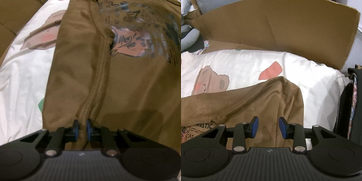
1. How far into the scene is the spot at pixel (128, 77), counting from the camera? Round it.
Roughly 14 centimetres.
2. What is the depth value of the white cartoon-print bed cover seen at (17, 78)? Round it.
Estimated at 21 centimetres.
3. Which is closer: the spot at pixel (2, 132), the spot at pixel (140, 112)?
The spot at pixel (140, 112) is closer.
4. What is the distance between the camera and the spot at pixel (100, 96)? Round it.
It's about 14 centimetres away.
